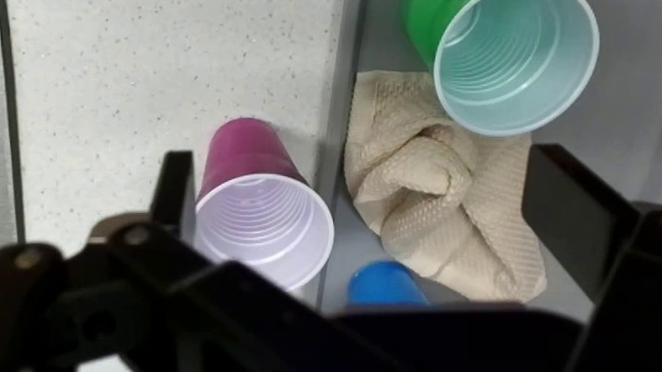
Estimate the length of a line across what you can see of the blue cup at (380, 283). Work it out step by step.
True size: about 5.6 cm
Endpoints: (348, 283), (415, 283)
Size in pixels = 415 - 348 = 67 px
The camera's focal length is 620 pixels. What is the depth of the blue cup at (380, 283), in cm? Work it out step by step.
Depth = focal length * true size / size in pixels = 620 * 5.6 / 67 = 51.8 cm
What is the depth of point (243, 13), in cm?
44.4
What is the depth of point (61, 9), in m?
0.433
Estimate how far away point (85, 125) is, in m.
0.470
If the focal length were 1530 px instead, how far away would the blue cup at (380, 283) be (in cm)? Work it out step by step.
Depth = focal length * true size / size in pixels = 1530 * 5.6 / 67 = 127.9 cm
